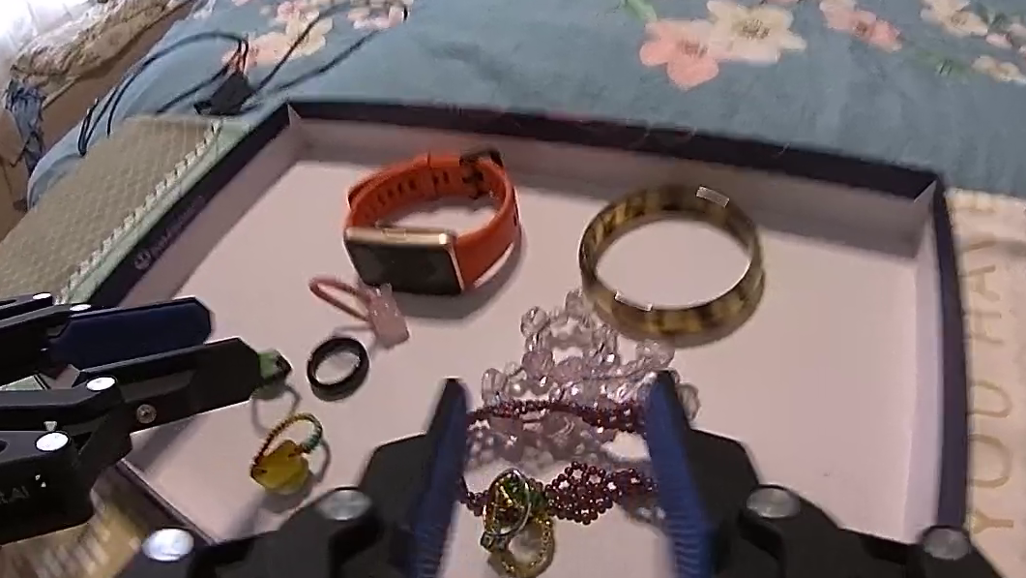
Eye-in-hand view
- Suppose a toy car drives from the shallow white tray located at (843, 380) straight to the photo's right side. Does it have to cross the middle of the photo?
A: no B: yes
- A
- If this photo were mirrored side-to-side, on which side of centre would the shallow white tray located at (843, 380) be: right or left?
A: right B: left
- B
